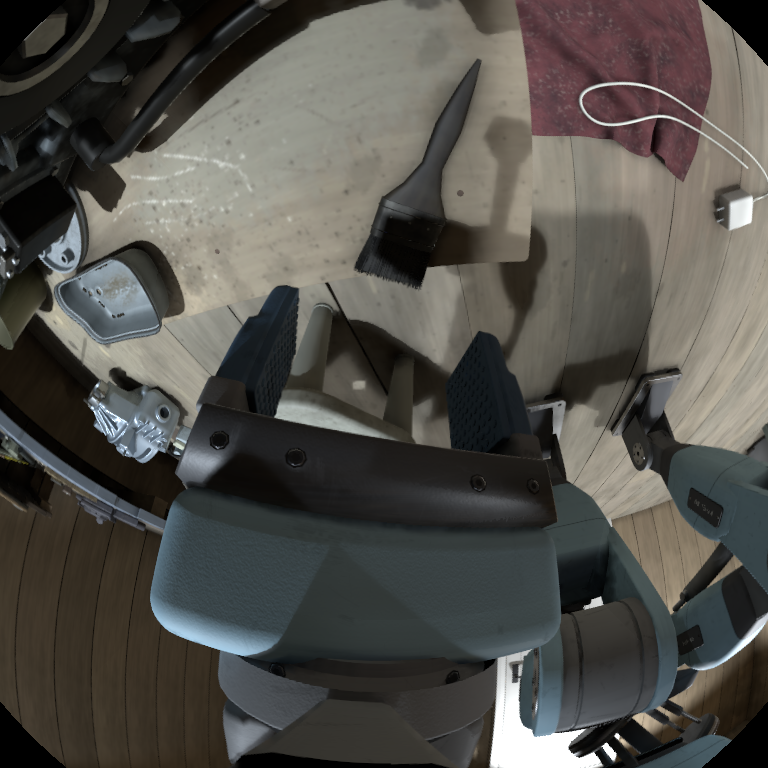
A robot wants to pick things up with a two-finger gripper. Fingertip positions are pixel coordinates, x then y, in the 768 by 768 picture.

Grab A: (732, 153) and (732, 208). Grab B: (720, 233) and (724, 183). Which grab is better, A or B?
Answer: B

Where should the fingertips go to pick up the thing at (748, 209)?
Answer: [[720, 184], [726, 231]]

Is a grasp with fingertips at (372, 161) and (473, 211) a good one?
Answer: Yes

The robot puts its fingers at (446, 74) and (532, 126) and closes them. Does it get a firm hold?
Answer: No

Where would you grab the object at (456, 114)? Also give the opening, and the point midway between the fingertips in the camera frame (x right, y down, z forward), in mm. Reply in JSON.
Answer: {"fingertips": [[395, 161], [458, 186]], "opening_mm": 51, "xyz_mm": [32, -154, 180]}

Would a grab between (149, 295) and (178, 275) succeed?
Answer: Yes

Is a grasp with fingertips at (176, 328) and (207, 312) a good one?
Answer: No

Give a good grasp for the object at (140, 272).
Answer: [[121, 241], [170, 272]]

